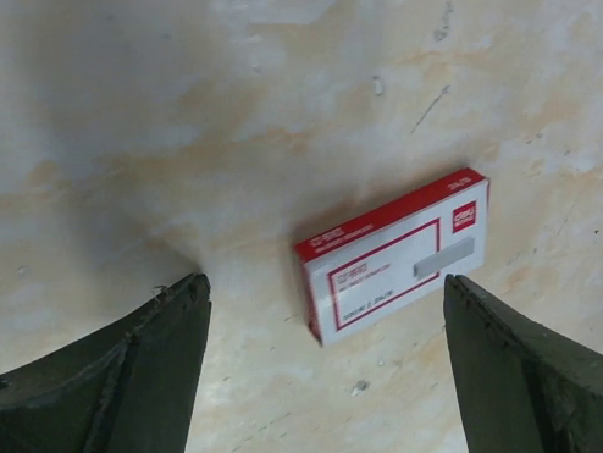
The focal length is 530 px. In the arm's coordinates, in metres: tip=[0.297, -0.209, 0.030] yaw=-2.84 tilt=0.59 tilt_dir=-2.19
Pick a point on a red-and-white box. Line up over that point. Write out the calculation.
Red-and-white box: at (379, 261)
Spot straight below the gripper: (312, 274)
Gap right in the image ≈ 0.024 m
Gap up in the image ≈ -0.003 m
Image right, in the arm's axes = (cos(yaw), sin(yaw)) = (cos(-2.84), sin(-2.84)) = (-0.955, -0.297)
Image up, in the arm's axes = (-sin(yaw), cos(yaw)) = (0.297, -0.955)
Move = gap right × image right + gap up × image up = 0.024 × (-0.955, -0.297) + (-0.003) × (0.297, -0.955) = (-0.024, -0.004) m
Target = tip + move = (0.297, -0.209) + (-0.024, -0.004) = (0.273, -0.213) m
Length of the move = √((-0.024)² + (-0.004)²) = 0.024 m
Already lined up (within 0.02 m)? 0.024 ≥ 0.02, so no
